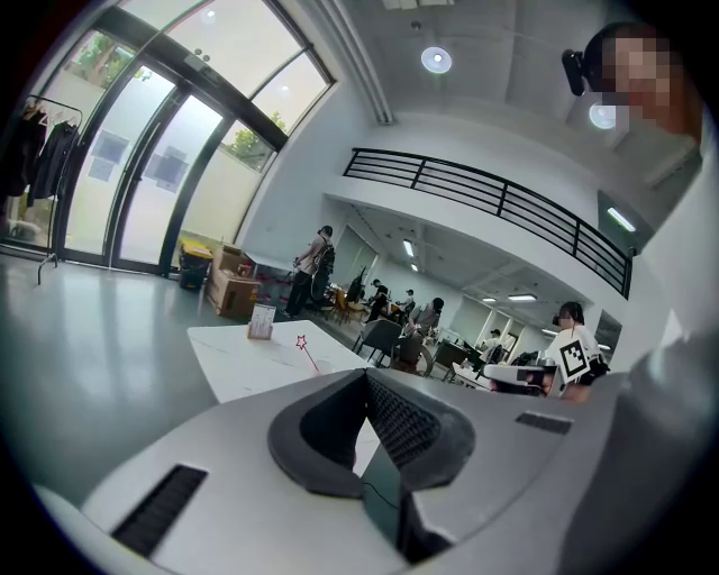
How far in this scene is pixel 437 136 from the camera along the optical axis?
8.666 feet

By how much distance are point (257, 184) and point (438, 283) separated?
16.229 feet

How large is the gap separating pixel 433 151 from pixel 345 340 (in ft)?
13.64

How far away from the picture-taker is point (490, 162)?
2.24 metres

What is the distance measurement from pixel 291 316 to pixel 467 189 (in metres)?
3.76

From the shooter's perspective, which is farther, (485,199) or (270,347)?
(485,199)

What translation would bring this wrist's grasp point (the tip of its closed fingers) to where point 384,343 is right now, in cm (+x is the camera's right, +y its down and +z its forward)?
(25.8, 63.7, 187.0)

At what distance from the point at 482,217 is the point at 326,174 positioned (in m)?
2.98

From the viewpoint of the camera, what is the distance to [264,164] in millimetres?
2258

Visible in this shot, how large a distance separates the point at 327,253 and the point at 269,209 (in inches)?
48.25

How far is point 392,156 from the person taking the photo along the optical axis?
2.97m

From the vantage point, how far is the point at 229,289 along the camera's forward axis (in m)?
1.73

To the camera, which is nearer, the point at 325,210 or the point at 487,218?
the point at 487,218

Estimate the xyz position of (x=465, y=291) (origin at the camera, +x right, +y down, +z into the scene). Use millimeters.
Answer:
(3039, 164, 4585)

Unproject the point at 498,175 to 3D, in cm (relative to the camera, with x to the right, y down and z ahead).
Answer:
(236.2, -192.6, 218.7)

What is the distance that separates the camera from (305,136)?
89.97 inches

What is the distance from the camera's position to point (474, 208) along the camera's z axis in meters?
2.19

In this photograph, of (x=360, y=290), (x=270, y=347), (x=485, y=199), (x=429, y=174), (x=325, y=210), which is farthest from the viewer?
(x=360, y=290)

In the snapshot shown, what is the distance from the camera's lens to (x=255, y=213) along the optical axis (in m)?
2.29

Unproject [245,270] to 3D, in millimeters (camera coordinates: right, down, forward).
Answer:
(-1618, -219, 2077)

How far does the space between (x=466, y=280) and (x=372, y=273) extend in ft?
9.64

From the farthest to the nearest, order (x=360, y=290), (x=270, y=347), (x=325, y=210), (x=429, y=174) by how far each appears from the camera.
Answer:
1. (x=360, y=290)
2. (x=325, y=210)
3. (x=429, y=174)
4. (x=270, y=347)

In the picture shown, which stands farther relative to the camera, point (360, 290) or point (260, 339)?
point (360, 290)

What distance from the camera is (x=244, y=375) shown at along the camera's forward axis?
0.43 m

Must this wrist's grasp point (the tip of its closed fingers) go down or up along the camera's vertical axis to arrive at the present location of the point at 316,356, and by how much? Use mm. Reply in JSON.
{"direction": "down", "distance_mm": 272}

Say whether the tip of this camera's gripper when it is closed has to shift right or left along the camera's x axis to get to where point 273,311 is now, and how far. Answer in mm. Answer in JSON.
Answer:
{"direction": "left", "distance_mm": 394}

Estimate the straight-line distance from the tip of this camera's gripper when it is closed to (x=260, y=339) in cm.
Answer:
71.5
